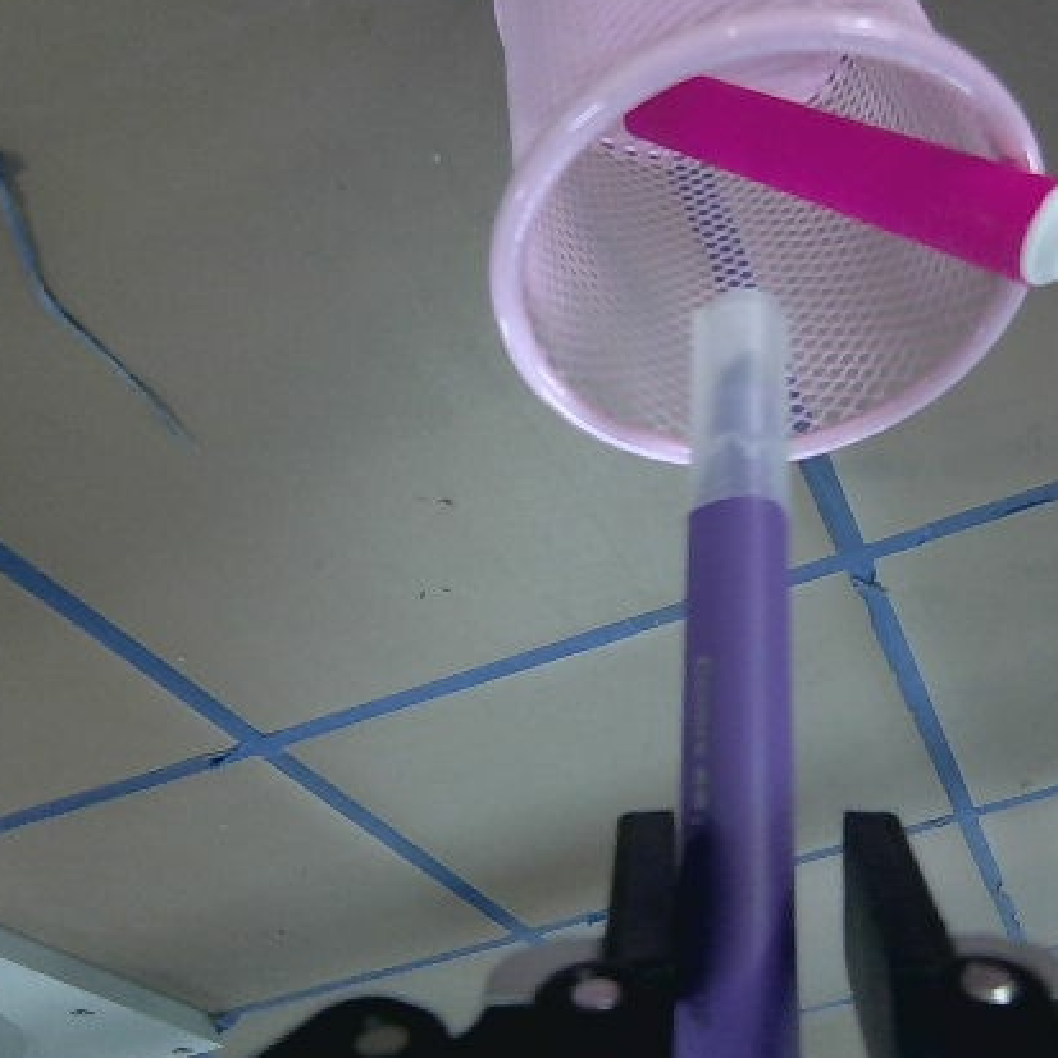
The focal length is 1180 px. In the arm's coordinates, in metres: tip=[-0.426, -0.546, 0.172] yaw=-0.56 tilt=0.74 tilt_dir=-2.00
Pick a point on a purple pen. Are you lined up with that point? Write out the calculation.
Purple pen: pixel (736, 457)
Going straight down, the gripper lands at: (671, 407)
Gap right in the picture ≈ 0.004 m
Gap up in the picture ≈ 0.035 m, ignoring height (the point only appears below the landing spot because of the viewpoint)
Picture right, in the arm's axes = (cos(yaw), sin(yaw)) = (cos(-0.56), sin(-0.56)) = (0.847, -0.531)
Picture up, in the arm's axes = (-sin(yaw), cos(yaw)) = (0.531, 0.847)
Move = gap right × picture right + gap up × picture up = 0.004 × (0.847, -0.531) + 0.035 × (0.531, 0.847) = (0.022, 0.028) m
Goal = tip + move = (-0.426, -0.546) + (0.022, 0.028) = (-0.404, -0.518) m
Distance to move = √(0.022² + 0.028²) = 0.036 m
Lined up (within 0.02 m)? 0.036 ≥ 0.02, so no
